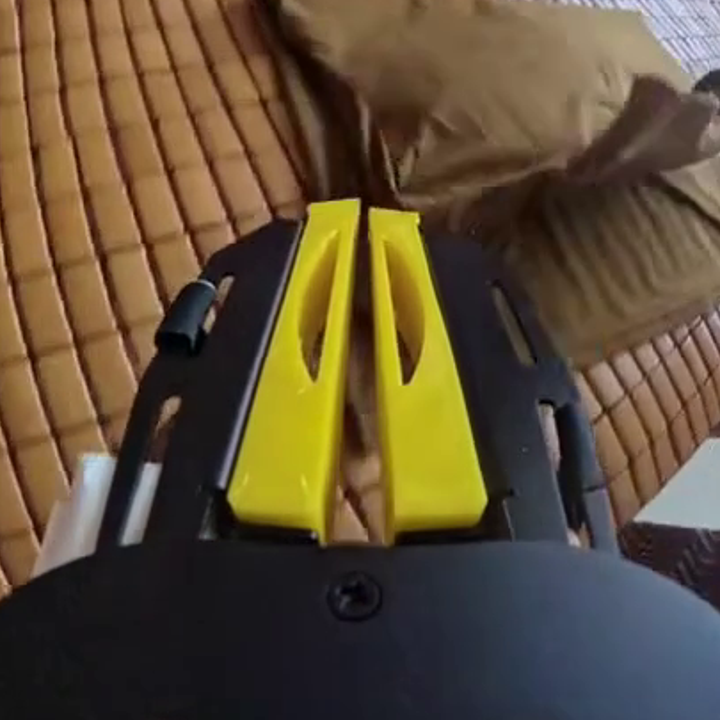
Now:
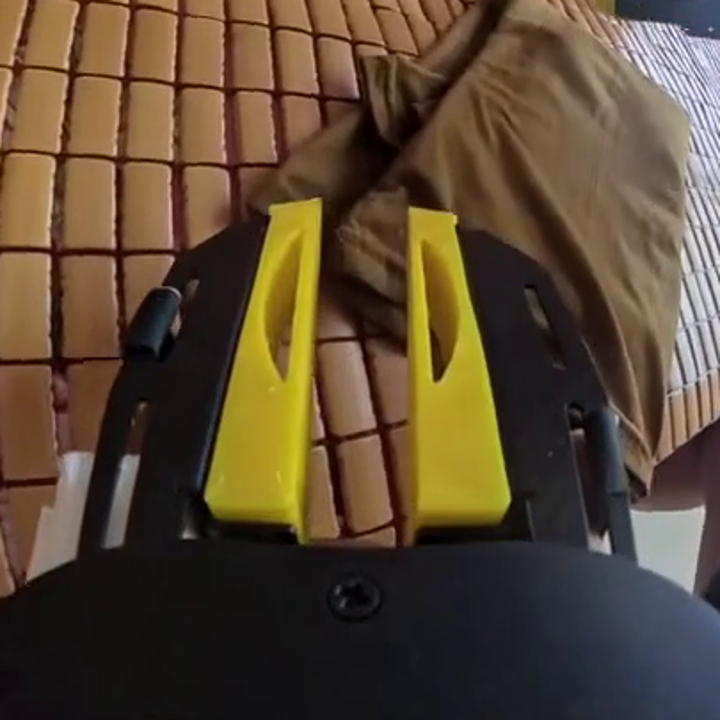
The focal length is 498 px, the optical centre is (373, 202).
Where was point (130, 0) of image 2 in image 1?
[183, 228]
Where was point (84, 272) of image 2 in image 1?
hidden
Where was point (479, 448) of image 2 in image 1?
moved
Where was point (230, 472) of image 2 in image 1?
moved
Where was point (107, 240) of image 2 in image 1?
hidden
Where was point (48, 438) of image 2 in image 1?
hidden
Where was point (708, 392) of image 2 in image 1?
out of view
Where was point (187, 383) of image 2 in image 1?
on the gripper
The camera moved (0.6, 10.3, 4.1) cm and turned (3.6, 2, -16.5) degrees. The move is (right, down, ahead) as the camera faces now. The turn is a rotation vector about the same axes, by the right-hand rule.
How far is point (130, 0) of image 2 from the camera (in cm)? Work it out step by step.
Match in image 1: (183, 228)
Lens distortion: too large to triangulate
Depth by eye: about 22.9 cm
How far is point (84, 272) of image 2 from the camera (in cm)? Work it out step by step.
Match in image 1: hidden, so can't triangulate
Depth by eye: about 17.4 cm
